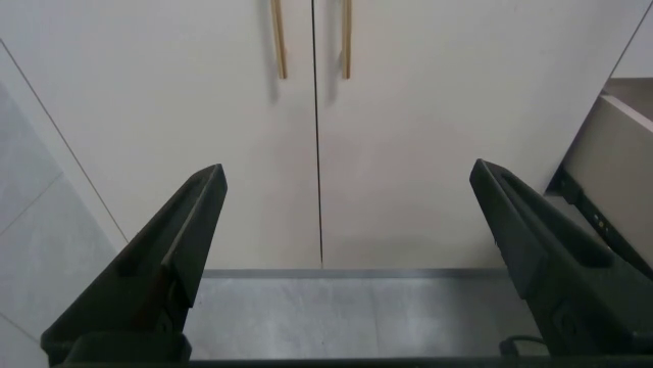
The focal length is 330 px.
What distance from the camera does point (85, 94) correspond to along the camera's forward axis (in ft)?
1.466

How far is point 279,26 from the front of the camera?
1.243 feet

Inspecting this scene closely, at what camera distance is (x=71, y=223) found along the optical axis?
1.817 ft

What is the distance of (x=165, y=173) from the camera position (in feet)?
1.757

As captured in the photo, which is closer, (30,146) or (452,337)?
(30,146)

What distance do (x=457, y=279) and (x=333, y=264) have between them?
341 mm

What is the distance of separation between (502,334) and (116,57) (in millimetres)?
870

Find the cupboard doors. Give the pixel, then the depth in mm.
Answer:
(409, 153), 521 mm

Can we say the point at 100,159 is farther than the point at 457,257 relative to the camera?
No

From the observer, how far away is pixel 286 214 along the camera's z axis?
60.2 centimetres

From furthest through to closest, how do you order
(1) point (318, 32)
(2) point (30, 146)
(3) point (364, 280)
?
(3) point (364, 280) > (2) point (30, 146) > (1) point (318, 32)

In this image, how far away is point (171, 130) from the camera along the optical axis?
19.00 inches

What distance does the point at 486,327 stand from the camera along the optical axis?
742 millimetres

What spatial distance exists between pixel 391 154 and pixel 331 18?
220 mm

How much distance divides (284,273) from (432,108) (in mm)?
537

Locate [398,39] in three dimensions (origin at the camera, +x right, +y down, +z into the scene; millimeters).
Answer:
(88, -182, 404)

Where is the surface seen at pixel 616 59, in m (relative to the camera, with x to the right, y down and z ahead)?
(0.377, -0.168, 0.428)

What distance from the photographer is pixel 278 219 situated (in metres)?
0.610
